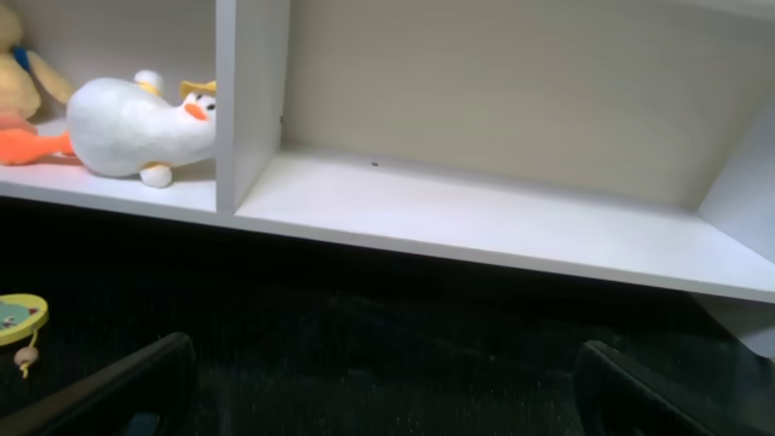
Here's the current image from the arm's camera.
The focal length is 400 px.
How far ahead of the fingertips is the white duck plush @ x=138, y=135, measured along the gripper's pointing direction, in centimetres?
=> 22.3
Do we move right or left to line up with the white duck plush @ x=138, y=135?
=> left
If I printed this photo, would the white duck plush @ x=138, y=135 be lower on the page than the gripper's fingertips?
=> no
